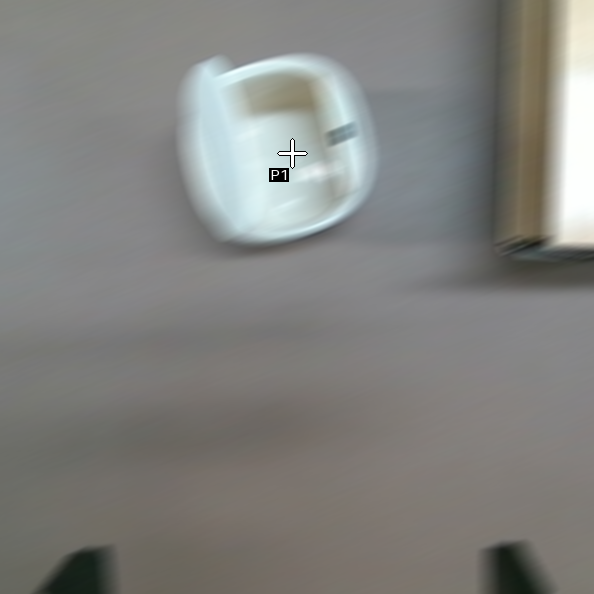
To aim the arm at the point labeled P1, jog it 3.8cm left and 14.5cm up.
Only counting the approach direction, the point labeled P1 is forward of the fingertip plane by 42.0cm.
